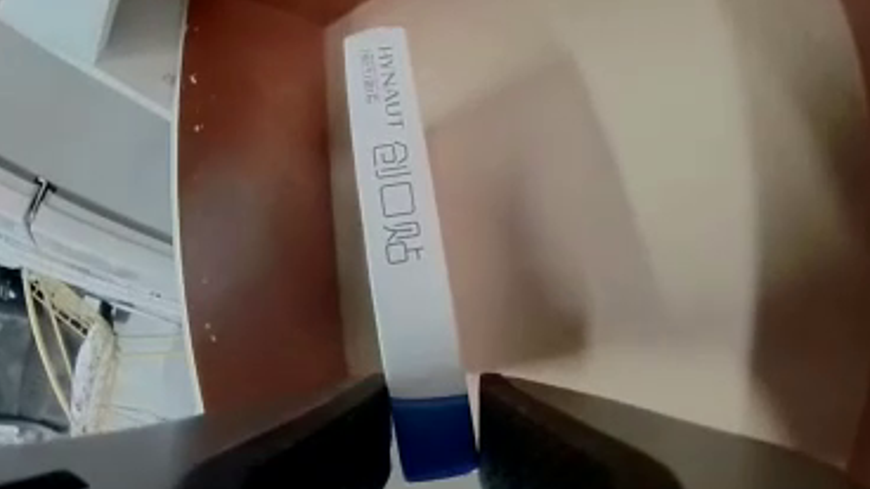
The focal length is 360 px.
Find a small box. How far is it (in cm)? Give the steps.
Pixel: (400, 235)
Opposite edges: (367, 261), (442, 248)
Size in the image = sqrt((442 - 367)^2 + (261 - 248)^2) = 76 px
True size: about 2.1 cm
Distance = focal length * true size / size in the image = 360 * 2.1 / 76 = 9.9 cm
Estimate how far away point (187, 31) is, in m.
0.154
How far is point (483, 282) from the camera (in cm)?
16.3
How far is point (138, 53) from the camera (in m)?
0.145
